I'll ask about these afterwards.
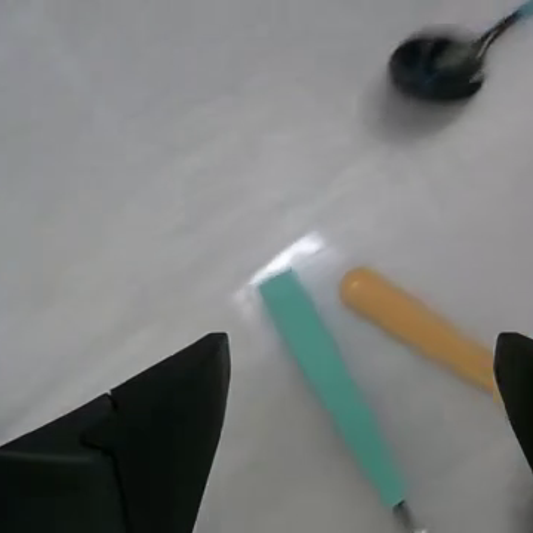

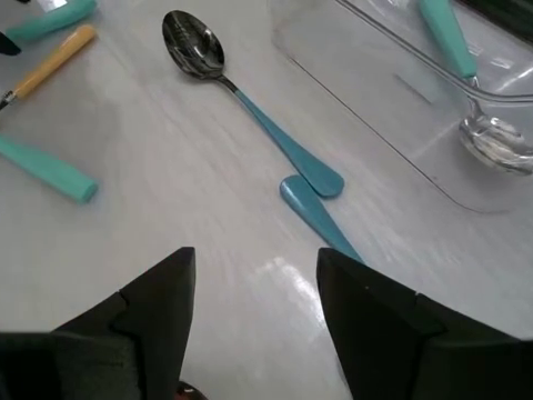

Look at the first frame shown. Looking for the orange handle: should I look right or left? right
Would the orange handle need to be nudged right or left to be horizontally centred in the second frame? right
